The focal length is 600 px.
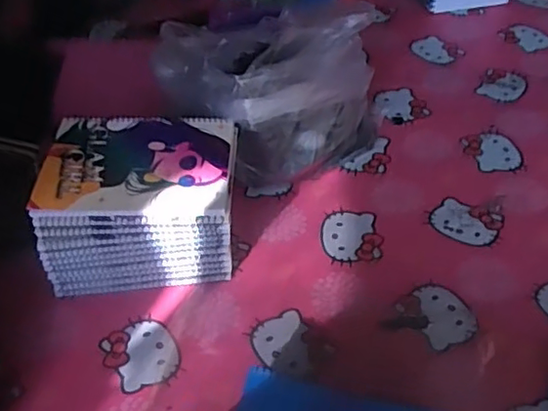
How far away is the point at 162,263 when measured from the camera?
0.670 m

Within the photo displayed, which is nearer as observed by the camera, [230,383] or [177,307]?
[230,383]

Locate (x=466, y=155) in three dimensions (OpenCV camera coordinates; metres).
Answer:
(0.271, -0.070, 0.846)

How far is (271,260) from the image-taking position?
72.2cm

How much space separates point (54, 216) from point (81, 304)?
126mm

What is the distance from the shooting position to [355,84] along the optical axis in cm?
82.3

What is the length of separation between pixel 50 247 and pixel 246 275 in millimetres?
216

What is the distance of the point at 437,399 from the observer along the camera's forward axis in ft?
1.969

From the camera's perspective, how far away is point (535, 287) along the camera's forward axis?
26.98 inches

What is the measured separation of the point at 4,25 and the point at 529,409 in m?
1.018

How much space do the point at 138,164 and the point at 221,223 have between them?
0.394 feet

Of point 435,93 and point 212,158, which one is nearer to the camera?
point 212,158

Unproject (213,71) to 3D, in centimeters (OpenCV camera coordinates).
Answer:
(-7.0, -15.5, 70.4)

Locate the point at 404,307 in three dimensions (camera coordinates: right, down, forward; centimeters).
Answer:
(14.6, 11.3, 67.2)

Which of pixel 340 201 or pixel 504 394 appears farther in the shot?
pixel 340 201

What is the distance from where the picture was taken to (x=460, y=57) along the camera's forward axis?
3.327 ft

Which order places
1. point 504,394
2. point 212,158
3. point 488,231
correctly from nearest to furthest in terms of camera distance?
point 504,394 < point 212,158 < point 488,231

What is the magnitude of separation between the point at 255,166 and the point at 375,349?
25.9 cm

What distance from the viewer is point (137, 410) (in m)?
0.598

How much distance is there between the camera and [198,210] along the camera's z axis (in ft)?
2.007

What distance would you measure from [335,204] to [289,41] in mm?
214

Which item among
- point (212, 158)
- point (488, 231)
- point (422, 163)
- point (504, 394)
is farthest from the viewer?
point (422, 163)

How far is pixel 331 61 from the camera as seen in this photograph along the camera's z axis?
2.527 feet
